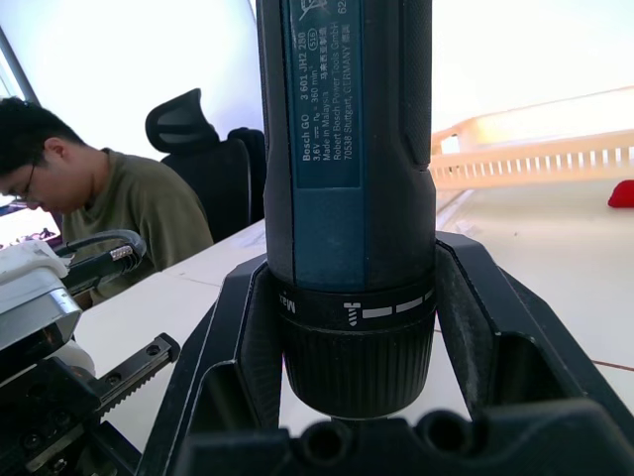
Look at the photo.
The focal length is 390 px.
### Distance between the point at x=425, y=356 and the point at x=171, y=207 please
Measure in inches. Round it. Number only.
37

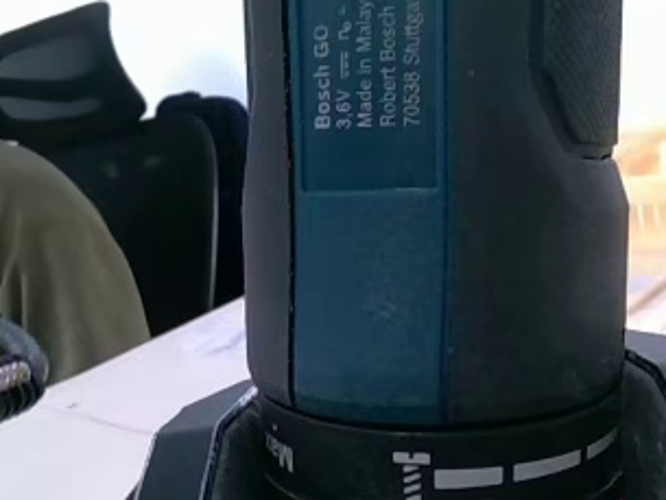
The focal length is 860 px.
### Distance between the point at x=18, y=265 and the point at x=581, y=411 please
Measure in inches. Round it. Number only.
38

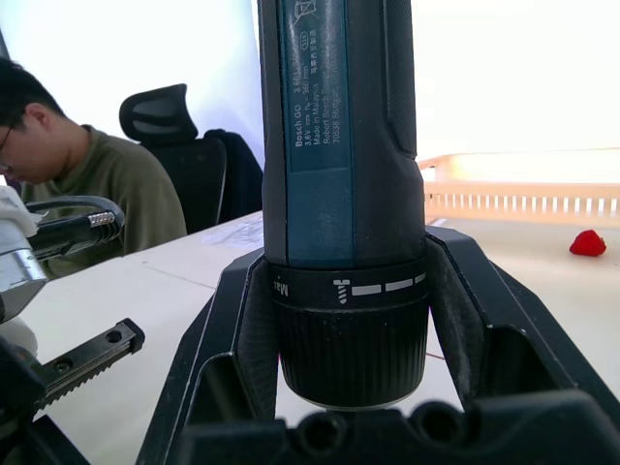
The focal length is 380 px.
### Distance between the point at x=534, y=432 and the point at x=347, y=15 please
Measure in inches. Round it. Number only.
3

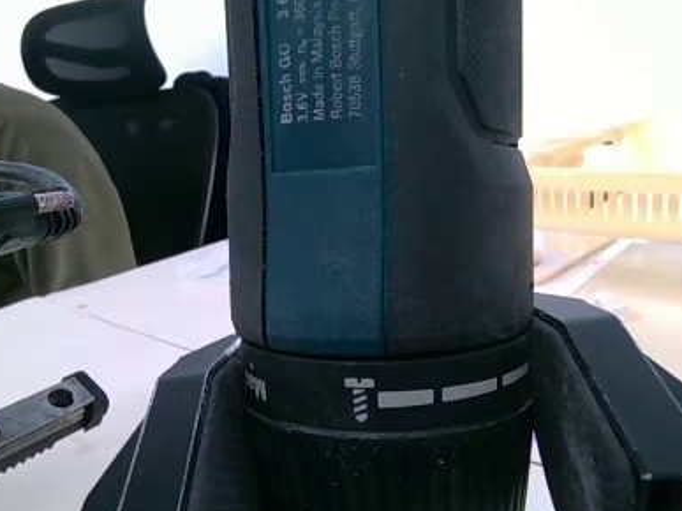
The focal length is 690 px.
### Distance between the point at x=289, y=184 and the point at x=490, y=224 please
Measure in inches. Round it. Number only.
1

